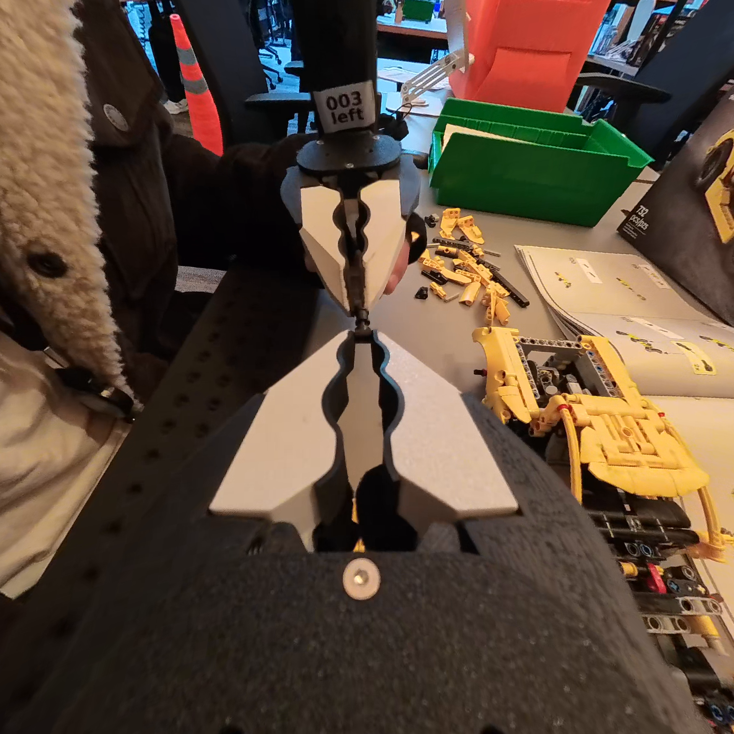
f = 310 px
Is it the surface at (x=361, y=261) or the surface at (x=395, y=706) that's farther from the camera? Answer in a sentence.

That would be the surface at (x=361, y=261).

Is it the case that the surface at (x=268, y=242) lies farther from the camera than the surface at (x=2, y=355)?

Yes

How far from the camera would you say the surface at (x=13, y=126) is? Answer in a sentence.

I'd say 12.5cm.

